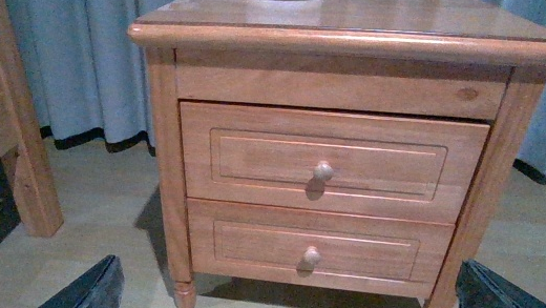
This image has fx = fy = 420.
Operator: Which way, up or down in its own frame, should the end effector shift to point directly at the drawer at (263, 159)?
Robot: Down
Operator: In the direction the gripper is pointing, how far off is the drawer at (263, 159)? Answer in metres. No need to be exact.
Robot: Roughly 0.37 metres
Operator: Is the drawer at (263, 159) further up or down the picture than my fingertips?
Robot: Up
